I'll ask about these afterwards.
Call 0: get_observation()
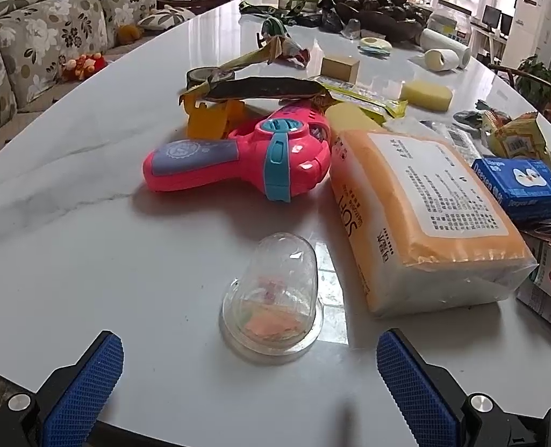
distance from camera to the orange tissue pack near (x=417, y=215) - 13.9cm
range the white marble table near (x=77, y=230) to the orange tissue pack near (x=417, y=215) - 17.6cm
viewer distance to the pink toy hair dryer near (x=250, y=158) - 17.6cm
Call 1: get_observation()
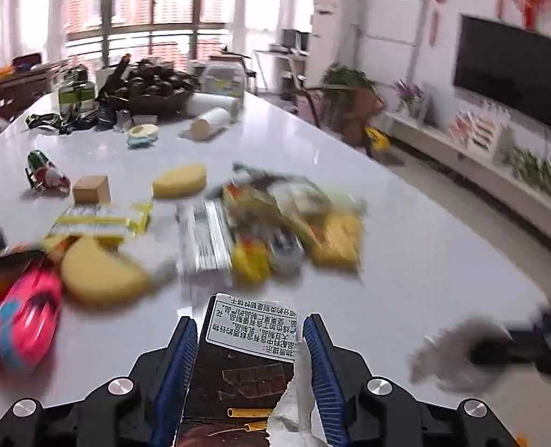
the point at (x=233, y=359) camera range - 12.2cm
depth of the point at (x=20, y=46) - 273.6cm
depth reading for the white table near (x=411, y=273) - 32.5cm
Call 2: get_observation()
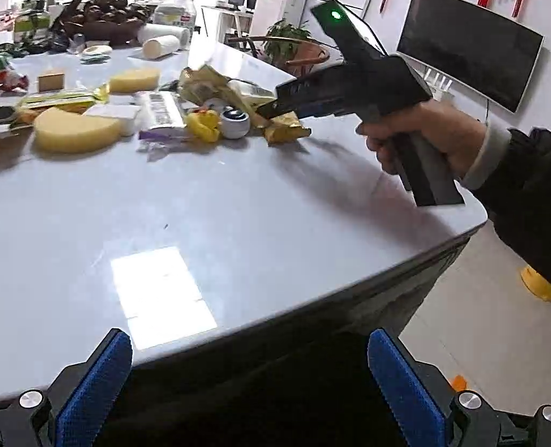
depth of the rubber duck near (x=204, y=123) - 30.4cm
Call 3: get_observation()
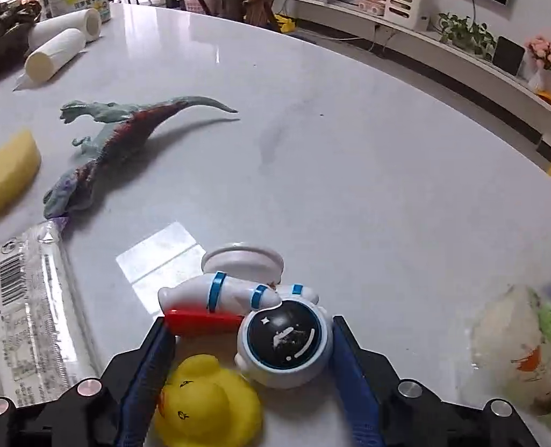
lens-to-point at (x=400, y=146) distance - 22.5cm
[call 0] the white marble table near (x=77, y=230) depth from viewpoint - 16.4cm
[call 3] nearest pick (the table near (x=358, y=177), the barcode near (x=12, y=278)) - The barcode
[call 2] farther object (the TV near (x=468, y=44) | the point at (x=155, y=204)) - The TV near (x=468, y=44)
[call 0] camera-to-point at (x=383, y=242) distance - 14.0cm
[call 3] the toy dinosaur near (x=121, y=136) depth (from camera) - 17.6cm
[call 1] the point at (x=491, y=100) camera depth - 204.1cm
